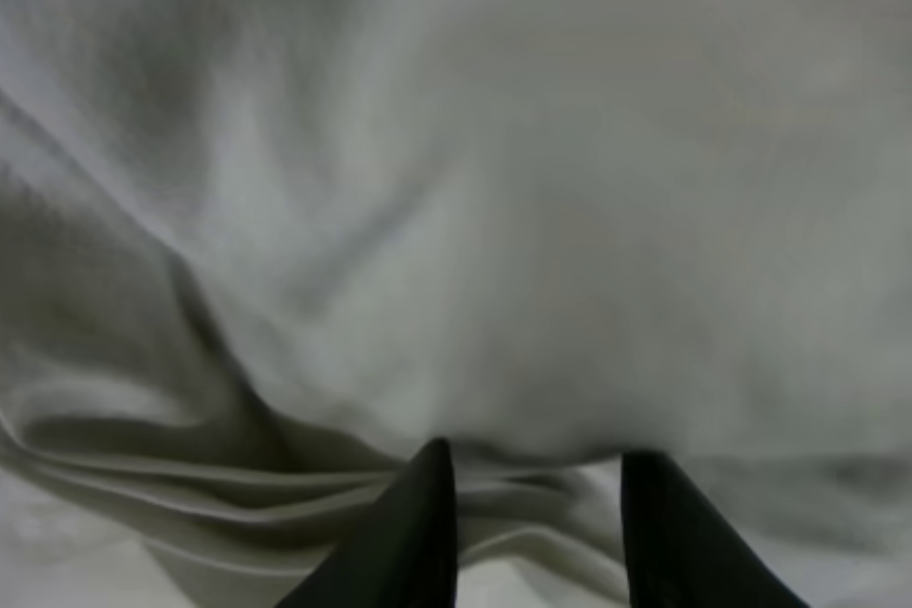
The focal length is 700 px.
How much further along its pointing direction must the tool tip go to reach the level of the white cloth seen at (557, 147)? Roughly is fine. 0.01 m
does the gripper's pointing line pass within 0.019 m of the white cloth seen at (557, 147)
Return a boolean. false
